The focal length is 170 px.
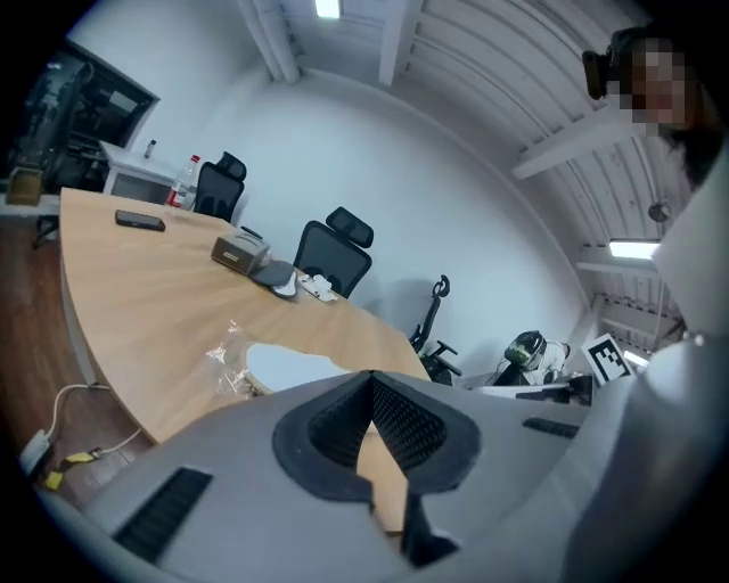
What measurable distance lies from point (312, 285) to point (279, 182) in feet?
4.730

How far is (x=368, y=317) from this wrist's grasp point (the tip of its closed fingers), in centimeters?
69.1

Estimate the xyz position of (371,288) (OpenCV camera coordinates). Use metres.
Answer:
(0.053, -0.007, 1.646)

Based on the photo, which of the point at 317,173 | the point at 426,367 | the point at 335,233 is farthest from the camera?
the point at 317,173

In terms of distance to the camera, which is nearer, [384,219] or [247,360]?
[247,360]

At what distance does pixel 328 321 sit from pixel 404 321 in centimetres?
134.2

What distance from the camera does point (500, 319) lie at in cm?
180.2

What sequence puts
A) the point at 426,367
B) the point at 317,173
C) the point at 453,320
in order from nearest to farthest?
the point at 426,367
the point at 317,173
the point at 453,320

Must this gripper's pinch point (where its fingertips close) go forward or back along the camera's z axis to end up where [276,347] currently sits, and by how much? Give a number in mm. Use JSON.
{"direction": "forward", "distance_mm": 142}

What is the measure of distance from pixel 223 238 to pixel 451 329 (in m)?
2.022

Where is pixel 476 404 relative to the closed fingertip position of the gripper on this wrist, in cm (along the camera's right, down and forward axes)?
(4.0, -0.3, -5.1)

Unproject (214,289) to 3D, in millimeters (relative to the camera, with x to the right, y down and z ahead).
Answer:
(-315, 1, 290)

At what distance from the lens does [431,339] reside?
1.781m

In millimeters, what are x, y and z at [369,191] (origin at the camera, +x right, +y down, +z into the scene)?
(30, -907, 1474)

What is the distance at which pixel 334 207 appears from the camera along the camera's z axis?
1494mm

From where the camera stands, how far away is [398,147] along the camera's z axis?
1387 mm

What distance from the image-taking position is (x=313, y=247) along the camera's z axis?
1053 millimetres

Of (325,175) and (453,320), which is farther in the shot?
(453,320)

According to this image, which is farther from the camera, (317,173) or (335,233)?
(317,173)

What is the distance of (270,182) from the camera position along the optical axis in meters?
1.415

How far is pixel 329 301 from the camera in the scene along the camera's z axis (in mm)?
679

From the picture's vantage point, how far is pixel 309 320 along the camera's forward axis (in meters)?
0.442

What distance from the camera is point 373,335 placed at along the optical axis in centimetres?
61.9

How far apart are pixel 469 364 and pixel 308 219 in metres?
2.501

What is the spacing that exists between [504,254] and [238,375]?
2.315 meters

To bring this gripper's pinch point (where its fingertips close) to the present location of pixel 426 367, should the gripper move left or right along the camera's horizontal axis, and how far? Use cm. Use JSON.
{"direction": "right", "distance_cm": 47.0}

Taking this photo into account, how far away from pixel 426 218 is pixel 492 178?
97.6 cm
